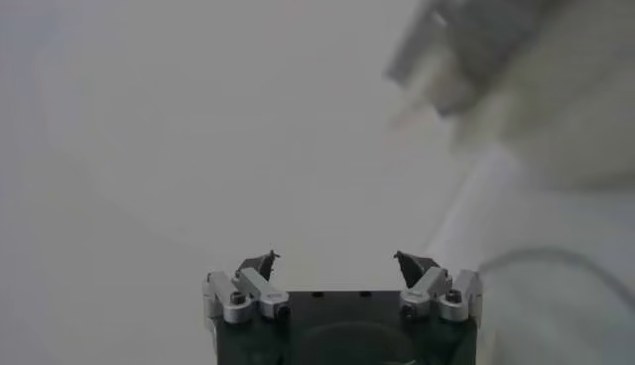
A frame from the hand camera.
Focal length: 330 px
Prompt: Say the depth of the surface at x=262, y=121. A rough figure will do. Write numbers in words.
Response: Fifty-six centimetres.

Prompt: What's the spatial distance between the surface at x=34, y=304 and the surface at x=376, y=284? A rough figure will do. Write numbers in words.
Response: Fifty-seven centimetres.

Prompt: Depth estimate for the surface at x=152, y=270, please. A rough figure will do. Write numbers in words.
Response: Fifty-five centimetres.

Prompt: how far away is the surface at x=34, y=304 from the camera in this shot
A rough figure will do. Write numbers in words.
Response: Fifty-three centimetres.

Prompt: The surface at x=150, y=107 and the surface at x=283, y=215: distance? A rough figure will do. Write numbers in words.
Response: Twenty-nine centimetres.

